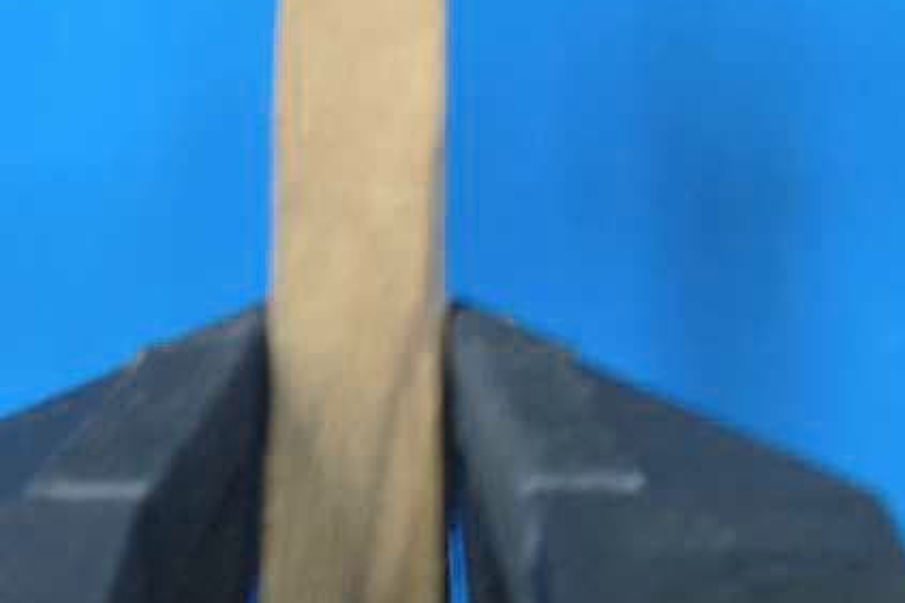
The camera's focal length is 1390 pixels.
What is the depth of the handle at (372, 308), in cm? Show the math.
Actual size: about 1.7 cm
Endpoints: (267, 308), (445, 309)
Size in the image = sqrt((445 - 267)^2 + (309 - 308)^2) = 178 px
Distance = focal length * actual size / size in the image = 1390 * 1.7 / 178 = 13.3 cm
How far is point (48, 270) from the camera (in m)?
0.255
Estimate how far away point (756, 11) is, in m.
0.260
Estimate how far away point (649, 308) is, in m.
0.239
